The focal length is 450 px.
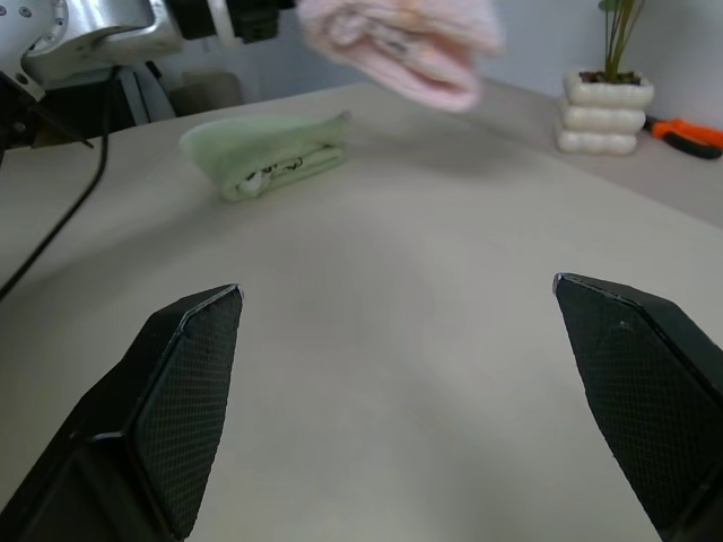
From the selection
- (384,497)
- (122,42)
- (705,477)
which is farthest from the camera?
(122,42)

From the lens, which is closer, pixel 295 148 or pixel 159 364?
pixel 159 364

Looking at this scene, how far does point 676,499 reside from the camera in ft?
0.21

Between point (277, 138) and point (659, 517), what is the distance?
0.44 m

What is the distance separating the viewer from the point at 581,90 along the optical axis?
49.5cm

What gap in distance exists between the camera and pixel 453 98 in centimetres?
31.1

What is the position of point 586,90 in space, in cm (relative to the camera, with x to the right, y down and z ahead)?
(25.5, -20.1, 49.3)

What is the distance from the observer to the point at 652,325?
6.9 cm

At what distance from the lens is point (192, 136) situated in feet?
1.60

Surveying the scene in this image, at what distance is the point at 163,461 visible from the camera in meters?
0.06

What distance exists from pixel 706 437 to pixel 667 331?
0.01 metres

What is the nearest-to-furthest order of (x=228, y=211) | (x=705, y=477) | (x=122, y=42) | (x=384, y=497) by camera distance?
(x=705, y=477) < (x=384, y=497) < (x=122, y=42) < (x=228, y=211)

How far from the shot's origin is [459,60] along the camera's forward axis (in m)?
0.30

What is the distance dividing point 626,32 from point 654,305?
54.5 centimetres

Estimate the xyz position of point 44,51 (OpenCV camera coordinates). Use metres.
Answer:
(-0.187, -0.132, 0.262)

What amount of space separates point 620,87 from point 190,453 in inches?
22.38

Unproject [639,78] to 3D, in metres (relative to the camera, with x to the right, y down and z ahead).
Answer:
(0.321, -0.220, 0.503)

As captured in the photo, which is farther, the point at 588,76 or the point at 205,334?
the point at 588,76

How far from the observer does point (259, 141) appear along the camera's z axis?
17.80 inches

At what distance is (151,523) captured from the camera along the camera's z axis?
0.06 meters

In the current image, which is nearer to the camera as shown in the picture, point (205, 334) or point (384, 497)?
point (205, 334)

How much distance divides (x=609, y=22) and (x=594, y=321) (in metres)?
0.67

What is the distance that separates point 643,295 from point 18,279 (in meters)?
0.42
